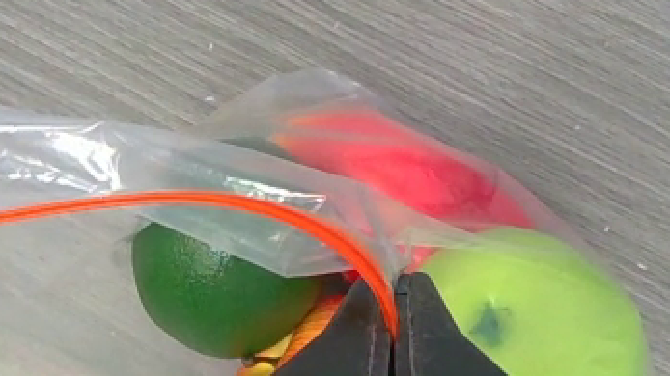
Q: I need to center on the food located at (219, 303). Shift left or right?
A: Left.
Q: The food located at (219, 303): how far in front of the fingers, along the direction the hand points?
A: 2.0 in.
